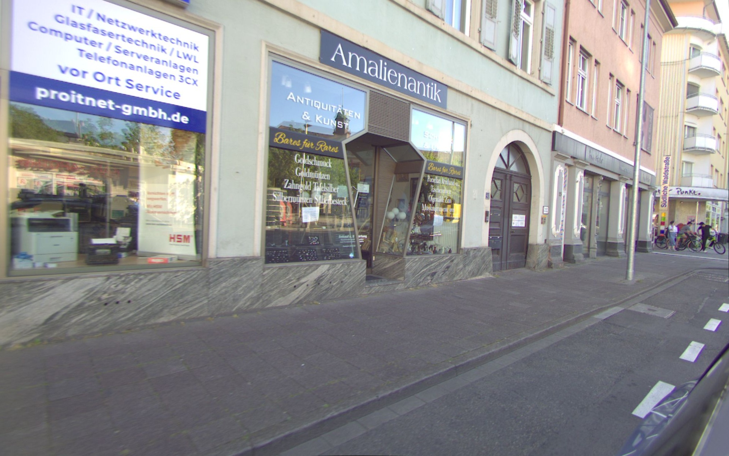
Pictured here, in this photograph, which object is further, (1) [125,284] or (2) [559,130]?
(2) [559,130]

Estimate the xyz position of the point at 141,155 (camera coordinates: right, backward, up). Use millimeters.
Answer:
(-2737, -4720, 821)

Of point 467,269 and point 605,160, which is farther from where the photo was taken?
point 605,160

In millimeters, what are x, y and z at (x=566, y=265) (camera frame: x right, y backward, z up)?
(6064, -11037, -1173)

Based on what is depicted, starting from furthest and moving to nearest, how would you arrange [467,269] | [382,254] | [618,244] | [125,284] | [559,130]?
[618,244]
[559,130]
[467,269]
[382,254]
[125,284]

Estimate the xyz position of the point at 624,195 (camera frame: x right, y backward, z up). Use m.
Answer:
(10.77, -15.30, 1.12)

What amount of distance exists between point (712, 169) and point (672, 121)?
17.2 ft

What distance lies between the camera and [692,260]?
48.1 feet

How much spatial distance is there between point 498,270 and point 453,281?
2.22 meters

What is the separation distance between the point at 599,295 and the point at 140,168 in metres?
7.75

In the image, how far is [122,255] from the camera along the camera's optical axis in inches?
180

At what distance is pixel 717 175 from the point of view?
30.6 metres

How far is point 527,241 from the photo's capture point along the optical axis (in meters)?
10.6

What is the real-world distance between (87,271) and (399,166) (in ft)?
17.7

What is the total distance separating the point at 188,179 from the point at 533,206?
914cm

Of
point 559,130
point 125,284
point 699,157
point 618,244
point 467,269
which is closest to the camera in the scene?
point 125,284

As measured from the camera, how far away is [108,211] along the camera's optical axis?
17.2 feet

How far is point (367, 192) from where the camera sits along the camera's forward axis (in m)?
7.36

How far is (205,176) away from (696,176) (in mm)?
38405

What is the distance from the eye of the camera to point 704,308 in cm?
675

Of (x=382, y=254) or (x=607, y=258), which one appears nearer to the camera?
(x=382, y=254)

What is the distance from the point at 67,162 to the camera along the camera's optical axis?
37.1 ft

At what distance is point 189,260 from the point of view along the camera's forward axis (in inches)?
175
